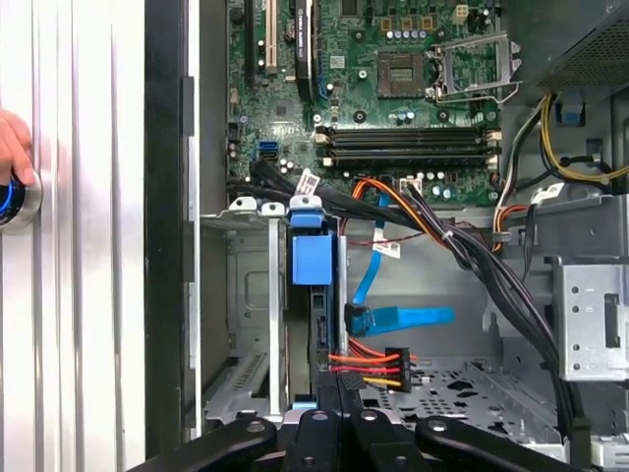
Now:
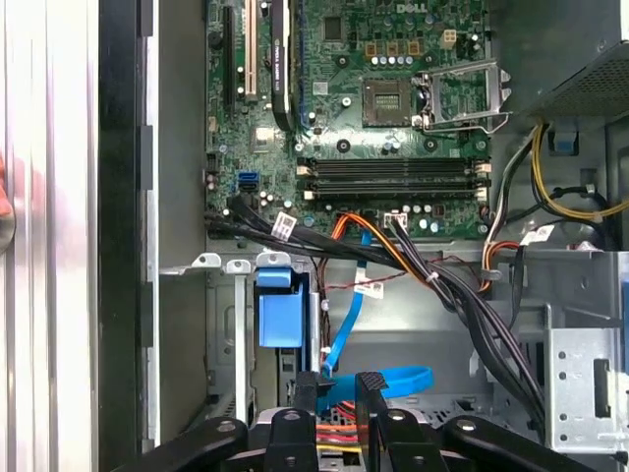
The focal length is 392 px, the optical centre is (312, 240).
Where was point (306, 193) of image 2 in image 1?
[325, 159]
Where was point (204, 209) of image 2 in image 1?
[226, 177]
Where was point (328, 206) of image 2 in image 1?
[346, 174]
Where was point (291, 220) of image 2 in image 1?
[314, 179]
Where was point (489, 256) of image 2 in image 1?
[500, 219]
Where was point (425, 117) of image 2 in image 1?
[437, 89]
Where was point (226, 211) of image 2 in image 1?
[247, 178]
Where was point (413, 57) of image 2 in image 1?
[426, 32]
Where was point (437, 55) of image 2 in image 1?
[450, 30]
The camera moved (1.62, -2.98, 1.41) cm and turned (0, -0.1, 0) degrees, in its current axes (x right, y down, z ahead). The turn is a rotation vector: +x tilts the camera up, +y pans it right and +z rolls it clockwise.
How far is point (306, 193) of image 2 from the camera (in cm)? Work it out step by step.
In image 1: (325, 159)
Lens distortion: small
With the camera's turn undone = (325, 159) rotated by (0, 0.1, 0) degrees = (326, 159)
Disparity in y = 159 - 193 = -34 px
Pixels from centre = 159 - 240 = -81 px
Depth = (focal length * move down - pixels from centre * move ahead) / disparity = (392 * (-2.98) - (-81) * 1.41) / (-34) = (-1168.16 - (-114.21)) / (-34) = -1053.95 / (-34) = 31.0 cm
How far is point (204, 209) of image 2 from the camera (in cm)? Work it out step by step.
In image 1: (226, 177)
Lens distortion: small
With the camera's turn undone = (226, 177) rotated by (0, 0.1, 0) degrees = (227, 177)
Disparity in y = 177 - 209 = -32 px
Pixels from centre = 177 - 240 = -63 px
Depth = (focal length * move down - pixels from centre * move ahead) / disparity = (392 * (-2.98) - (-63) * 1.41) / (-32) = (-1168.16 - (-88.83)) / (-32) = -1079.33 / (-32) = 33.7 cm
